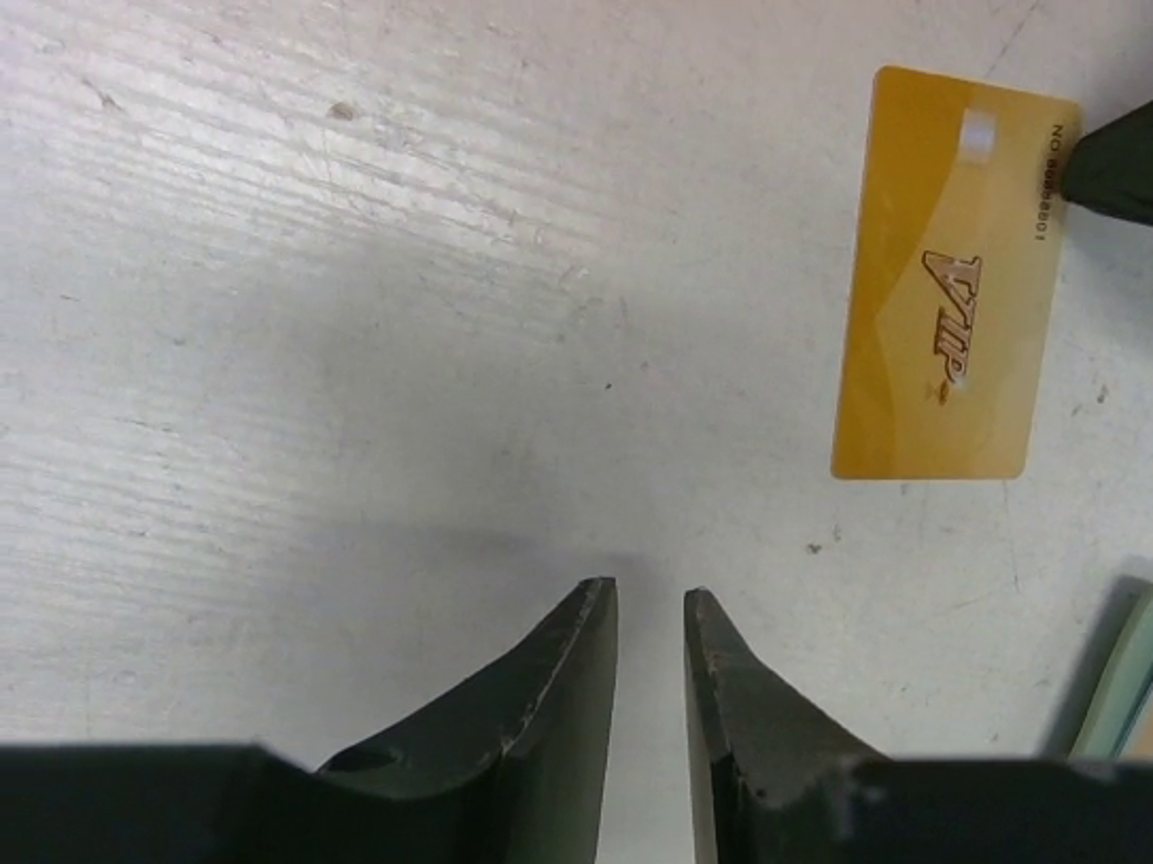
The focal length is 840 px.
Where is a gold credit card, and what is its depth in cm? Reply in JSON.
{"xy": [960, 211], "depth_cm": 18.0}
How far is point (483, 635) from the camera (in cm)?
16.8
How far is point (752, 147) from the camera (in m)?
0.162
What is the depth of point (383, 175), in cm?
14.1
